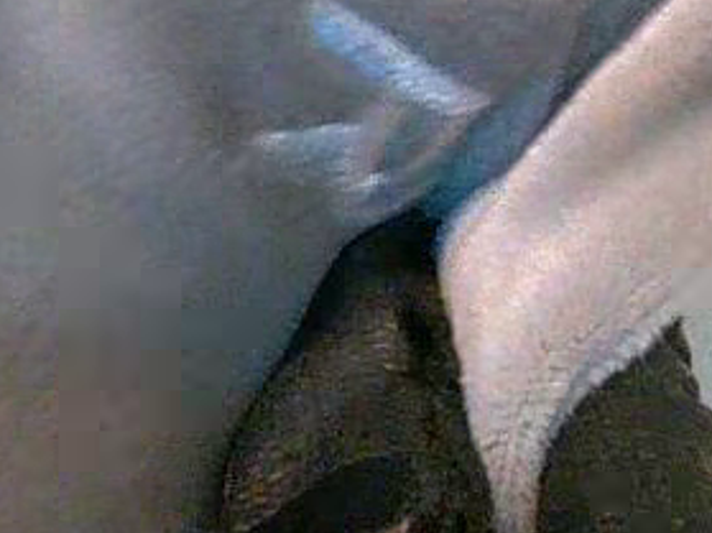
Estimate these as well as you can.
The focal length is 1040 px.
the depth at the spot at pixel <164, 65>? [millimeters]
about 68 millimeters
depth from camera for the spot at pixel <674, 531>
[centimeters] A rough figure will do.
about 6 centimeters
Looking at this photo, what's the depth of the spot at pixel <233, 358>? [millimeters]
about 73 millimeters
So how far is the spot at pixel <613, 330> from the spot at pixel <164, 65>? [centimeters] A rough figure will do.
about 3 centimeters
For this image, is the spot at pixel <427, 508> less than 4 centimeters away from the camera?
no
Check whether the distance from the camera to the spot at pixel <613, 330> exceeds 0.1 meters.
no
